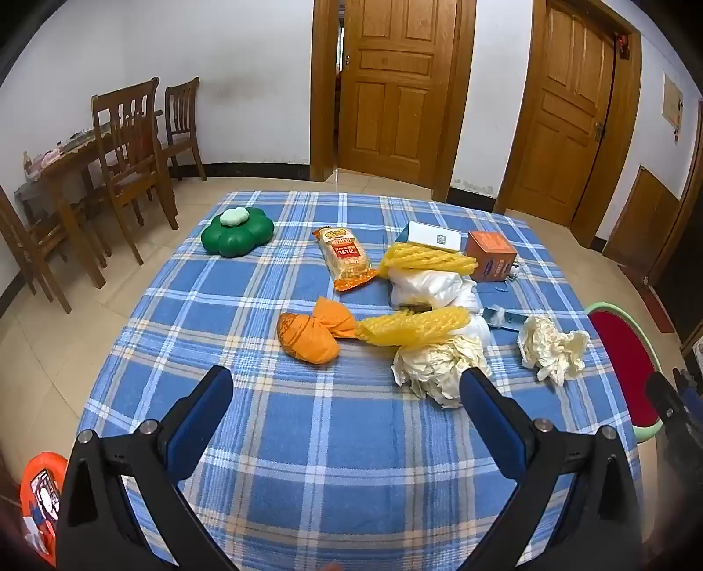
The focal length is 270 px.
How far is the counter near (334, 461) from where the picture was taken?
About 156 millimetres
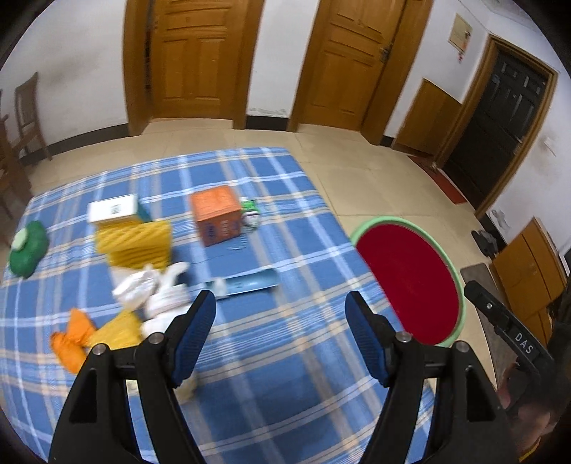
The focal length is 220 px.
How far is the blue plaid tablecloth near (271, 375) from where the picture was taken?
About 165 millimetres
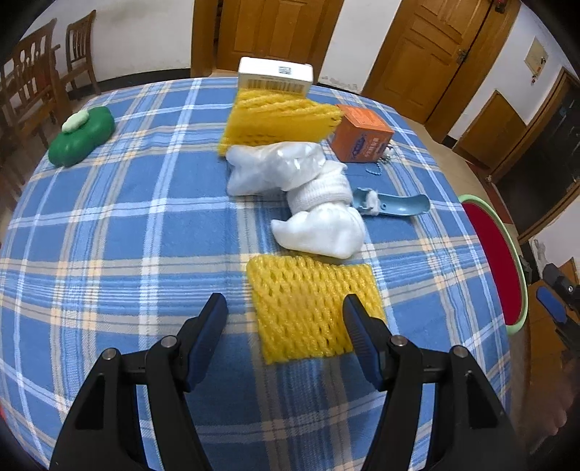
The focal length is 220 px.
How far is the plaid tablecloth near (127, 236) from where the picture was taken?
About 128 millimetres
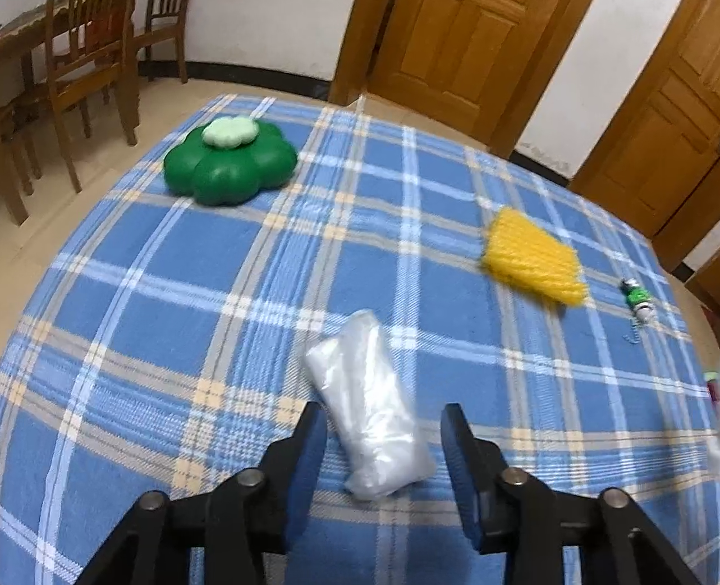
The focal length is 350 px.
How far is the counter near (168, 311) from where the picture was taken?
About 157 millimetres
